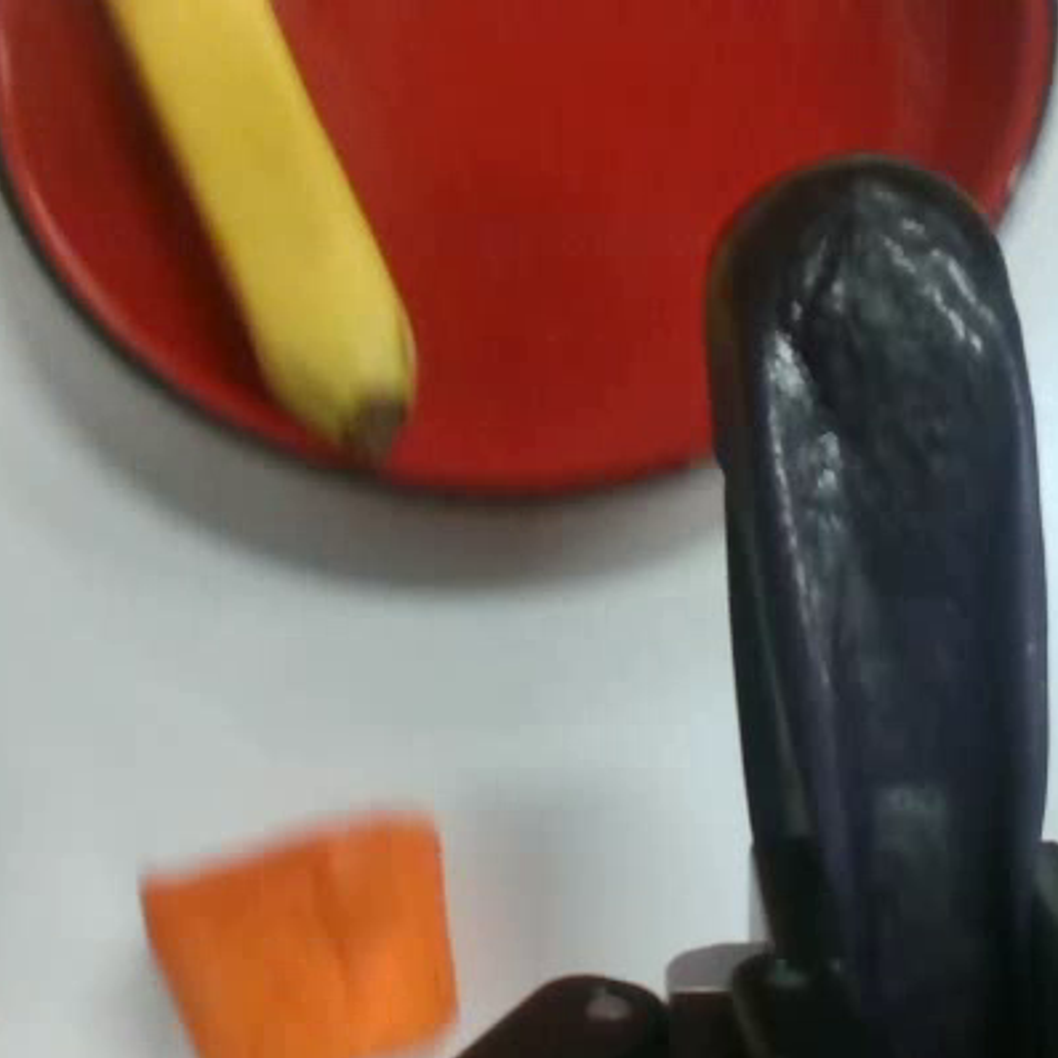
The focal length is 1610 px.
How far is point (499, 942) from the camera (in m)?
0.35
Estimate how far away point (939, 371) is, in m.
0.17
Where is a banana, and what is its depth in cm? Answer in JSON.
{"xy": [307, 273], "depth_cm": 33.5}
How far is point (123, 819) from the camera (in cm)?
35.7
